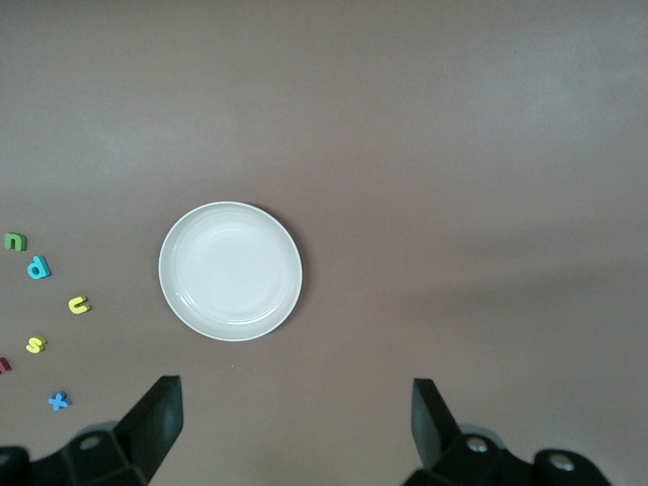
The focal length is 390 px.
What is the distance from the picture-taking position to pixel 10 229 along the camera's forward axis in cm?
55.9

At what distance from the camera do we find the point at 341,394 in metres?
0.592

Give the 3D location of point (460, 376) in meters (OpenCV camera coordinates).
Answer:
(0.199, 0.196, 0.581)

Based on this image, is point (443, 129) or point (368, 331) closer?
point (443, 129)

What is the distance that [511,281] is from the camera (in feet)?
1.816

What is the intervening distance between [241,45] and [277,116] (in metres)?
0.101

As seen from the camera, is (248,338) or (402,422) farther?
(402,422)

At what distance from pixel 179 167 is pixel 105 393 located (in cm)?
37.2

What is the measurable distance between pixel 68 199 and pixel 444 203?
20.76 inches

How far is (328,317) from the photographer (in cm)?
57.0

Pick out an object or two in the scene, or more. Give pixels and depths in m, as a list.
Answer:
- beige plate (231, 271): 0.556 m

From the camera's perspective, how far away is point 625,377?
57.3cm

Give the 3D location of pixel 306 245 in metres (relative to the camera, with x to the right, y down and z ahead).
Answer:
(-0.028, 0.001, 0.552)

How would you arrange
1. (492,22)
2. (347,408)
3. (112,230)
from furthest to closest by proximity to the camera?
(347,408) > (112,230) > (492,22)

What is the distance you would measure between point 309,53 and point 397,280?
32.8cm

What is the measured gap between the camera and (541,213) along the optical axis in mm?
536

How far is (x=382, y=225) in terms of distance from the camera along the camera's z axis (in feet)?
1.785

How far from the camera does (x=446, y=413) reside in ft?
0.398
